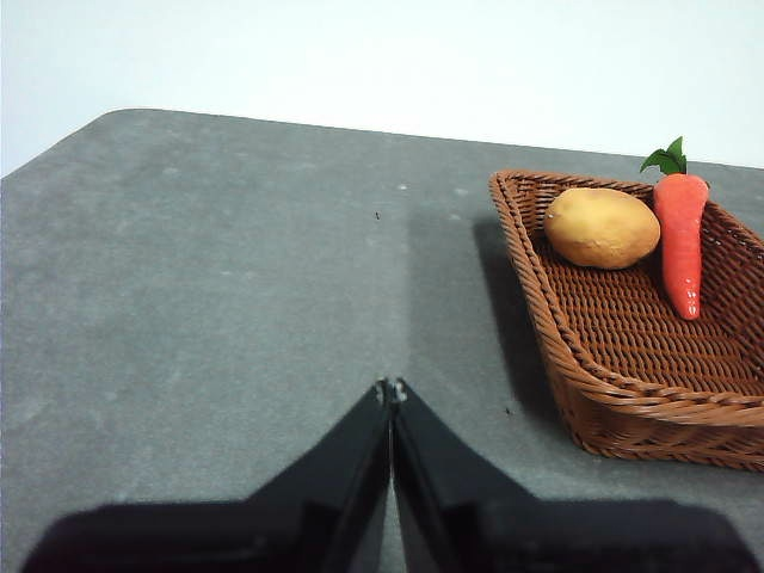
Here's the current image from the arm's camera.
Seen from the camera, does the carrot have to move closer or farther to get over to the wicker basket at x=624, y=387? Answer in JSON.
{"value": "closer"}
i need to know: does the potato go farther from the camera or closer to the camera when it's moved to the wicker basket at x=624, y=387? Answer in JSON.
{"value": "closer"}
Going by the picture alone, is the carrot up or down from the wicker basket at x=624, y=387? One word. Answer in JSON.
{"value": "up"}
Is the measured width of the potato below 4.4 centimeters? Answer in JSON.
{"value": false}
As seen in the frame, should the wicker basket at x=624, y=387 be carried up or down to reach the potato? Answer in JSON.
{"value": "up"}
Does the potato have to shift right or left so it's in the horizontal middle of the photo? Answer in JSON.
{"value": "left"}
